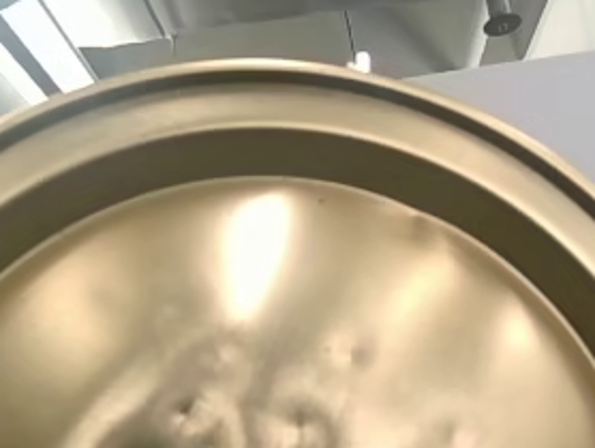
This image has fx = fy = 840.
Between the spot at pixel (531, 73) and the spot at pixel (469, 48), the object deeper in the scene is the spot at pixel (469, 48).
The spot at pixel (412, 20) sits 6ft from the camera.
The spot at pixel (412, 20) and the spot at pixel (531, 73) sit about 5ft from each other.
